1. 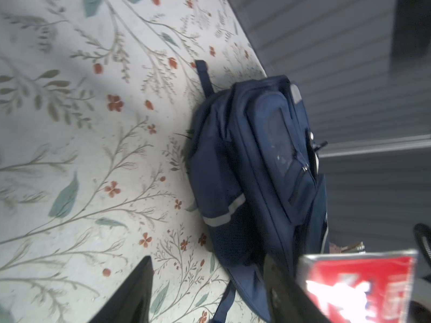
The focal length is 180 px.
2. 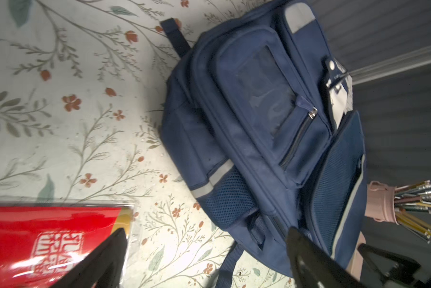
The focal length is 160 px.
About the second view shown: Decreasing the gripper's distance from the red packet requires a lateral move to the left.
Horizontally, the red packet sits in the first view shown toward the right.
